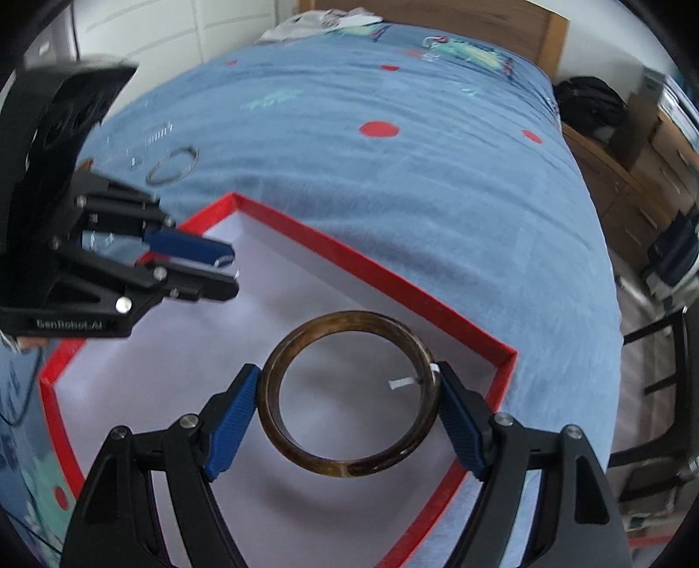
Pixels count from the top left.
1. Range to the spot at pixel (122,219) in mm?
111
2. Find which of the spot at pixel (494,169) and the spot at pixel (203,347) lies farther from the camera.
spot at pixel (494,169)
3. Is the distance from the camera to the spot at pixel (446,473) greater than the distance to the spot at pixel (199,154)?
no
